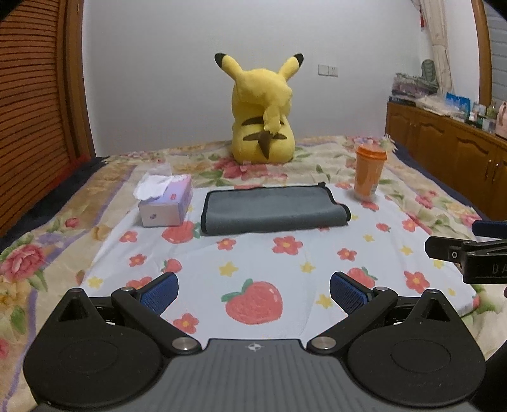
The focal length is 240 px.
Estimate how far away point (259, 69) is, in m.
0.744
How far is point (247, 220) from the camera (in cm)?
45.4
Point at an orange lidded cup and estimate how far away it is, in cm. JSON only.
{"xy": [369, 173], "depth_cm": 52.4}
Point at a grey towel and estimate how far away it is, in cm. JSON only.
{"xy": [272, 209], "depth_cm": 49.9}
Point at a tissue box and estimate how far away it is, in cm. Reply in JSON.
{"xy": [166, 203], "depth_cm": 45.2}
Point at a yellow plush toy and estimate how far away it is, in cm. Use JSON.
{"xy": [261, 111], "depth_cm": 75.8}
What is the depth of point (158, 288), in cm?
11.4
